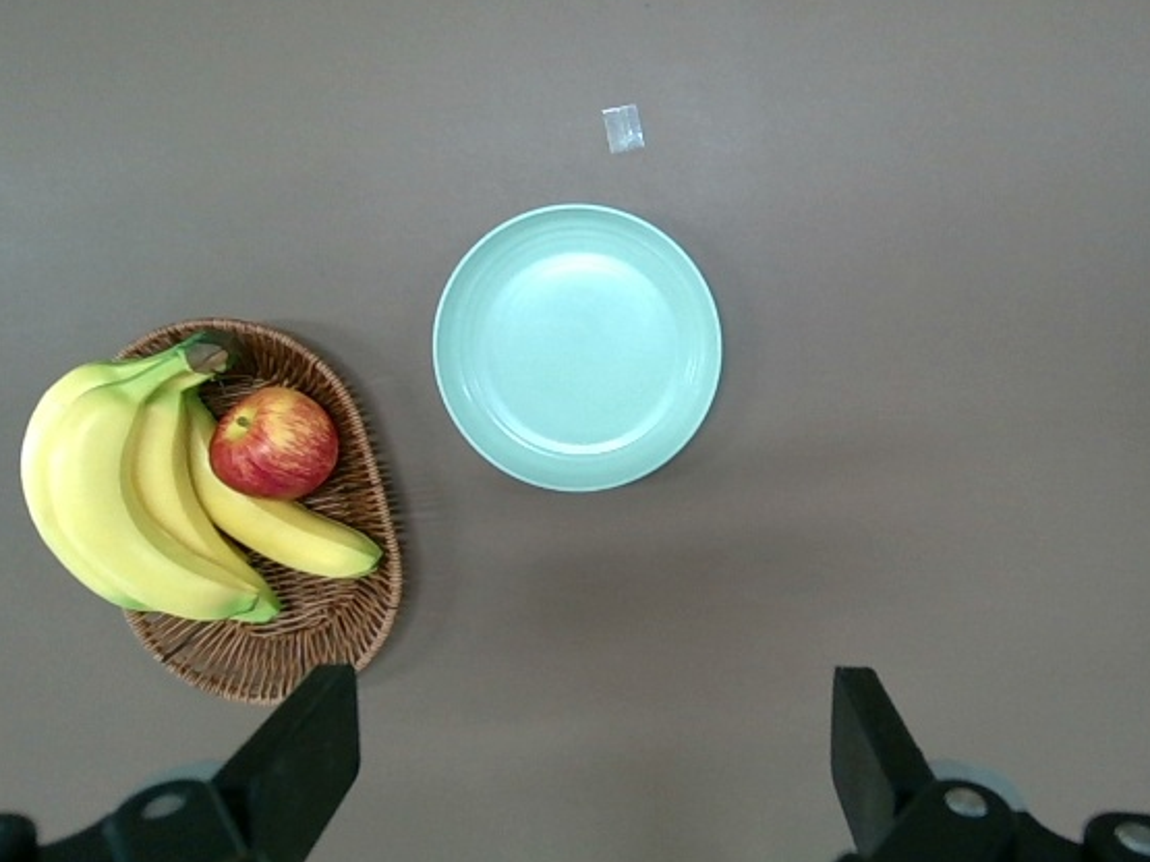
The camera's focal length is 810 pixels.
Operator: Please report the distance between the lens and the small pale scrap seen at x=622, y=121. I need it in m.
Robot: 0.55 metres
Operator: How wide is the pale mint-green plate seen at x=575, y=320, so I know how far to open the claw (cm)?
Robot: 20 centimetres
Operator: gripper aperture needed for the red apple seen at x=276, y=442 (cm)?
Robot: 7 centimetres
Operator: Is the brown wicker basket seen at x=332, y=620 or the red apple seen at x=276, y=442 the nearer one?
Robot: the red apple
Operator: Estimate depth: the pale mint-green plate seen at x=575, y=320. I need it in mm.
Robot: 568 millimetres
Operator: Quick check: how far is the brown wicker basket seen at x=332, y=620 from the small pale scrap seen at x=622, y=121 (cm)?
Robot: 42 centimetres
